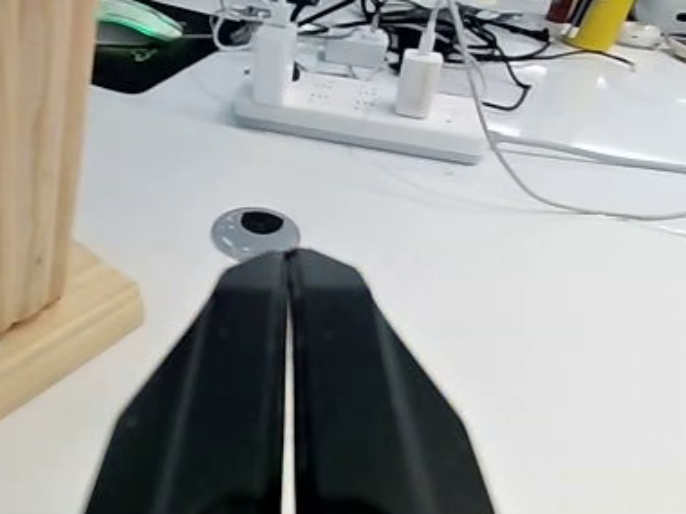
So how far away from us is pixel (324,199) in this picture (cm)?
39.8

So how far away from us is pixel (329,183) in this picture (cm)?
41.8

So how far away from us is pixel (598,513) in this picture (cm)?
24.2

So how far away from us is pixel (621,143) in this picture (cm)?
55.1

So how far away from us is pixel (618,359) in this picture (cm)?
31.6

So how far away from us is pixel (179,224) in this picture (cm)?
34.6

